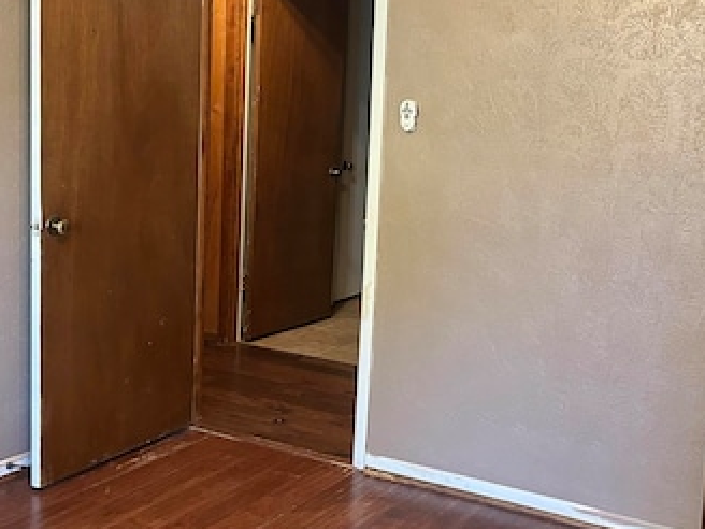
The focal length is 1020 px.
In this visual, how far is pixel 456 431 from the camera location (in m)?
3.60

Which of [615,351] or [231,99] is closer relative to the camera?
[615,351]

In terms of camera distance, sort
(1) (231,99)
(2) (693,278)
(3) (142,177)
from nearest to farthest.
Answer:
(2) (693,278) → (3) (142,177) → (1) (231,99)

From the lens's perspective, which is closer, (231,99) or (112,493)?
(112,493)

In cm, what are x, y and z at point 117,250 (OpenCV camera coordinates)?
(-84, -5, 371)

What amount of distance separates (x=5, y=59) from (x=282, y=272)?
265 cm

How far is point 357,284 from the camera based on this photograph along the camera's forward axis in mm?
6805

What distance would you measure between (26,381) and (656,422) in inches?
84.7

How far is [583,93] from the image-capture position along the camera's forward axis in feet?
10.4

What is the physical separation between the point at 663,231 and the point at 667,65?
0.51 metres

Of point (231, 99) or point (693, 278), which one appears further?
point (231, 99)

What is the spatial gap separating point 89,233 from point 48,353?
428 millimetres

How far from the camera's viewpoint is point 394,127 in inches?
140

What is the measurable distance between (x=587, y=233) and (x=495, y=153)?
16.1 inches

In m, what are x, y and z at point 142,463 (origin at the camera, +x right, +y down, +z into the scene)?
(-0.76, 0.72, 3.82)

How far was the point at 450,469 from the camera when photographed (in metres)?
3.64

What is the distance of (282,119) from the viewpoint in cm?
561

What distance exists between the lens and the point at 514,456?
3494 mm

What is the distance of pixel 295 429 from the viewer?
4.23 m

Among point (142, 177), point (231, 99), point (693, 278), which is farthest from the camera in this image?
point (231, 99)

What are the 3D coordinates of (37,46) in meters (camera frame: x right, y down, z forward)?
(-1.00, -0.69, 3.28)

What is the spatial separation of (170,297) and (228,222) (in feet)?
4.97

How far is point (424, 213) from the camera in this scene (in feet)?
11.6
